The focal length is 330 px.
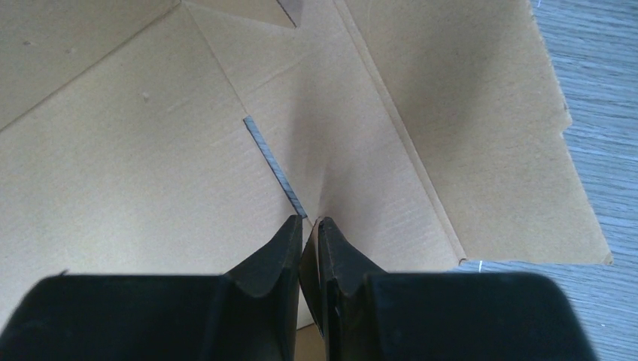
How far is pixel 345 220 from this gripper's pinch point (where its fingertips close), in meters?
0.029

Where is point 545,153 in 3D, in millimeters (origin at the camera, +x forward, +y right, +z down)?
(154, 110, -15)

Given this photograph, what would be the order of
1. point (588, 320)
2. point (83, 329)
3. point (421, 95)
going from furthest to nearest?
point (588, 320) > point (421, 95) > point (83, 329)

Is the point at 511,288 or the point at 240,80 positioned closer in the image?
the point at 511,288

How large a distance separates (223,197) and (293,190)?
38 mm

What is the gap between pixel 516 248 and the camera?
167 millimetres

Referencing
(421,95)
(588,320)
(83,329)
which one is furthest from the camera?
(588,320)

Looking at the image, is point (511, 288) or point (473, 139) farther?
point (473, 139)

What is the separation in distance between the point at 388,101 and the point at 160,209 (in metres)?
0.134

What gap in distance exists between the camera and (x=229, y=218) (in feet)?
0.582

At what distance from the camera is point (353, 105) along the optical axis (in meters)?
0.156

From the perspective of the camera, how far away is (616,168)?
15.2 centimetres

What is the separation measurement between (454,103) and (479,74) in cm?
1.6

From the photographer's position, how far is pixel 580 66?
0.468 feet

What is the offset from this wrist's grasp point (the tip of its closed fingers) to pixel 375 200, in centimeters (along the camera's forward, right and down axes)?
(1.8, 3.4, -1.0)

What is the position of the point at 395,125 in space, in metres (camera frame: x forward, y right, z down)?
(0.157, 0.039, -0.028)

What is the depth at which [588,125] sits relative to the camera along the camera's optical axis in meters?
0.149

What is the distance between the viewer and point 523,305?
0.032 metres

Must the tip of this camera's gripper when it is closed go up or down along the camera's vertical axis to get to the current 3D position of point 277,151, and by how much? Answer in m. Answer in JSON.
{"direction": "up", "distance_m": 0.035}

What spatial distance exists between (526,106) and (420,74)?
51mm

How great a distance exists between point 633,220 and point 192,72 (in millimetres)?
228

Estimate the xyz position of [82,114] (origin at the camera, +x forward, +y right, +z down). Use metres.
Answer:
(0.169, -0.122, -0.037)

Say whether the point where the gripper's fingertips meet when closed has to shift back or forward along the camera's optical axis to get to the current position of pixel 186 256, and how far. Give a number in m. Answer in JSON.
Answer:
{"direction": "forward", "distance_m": 0.037}

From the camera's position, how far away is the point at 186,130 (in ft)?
0.545

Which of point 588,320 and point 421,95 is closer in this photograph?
point 421,95

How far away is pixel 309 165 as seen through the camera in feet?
0.543

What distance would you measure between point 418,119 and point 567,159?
0.240 ft
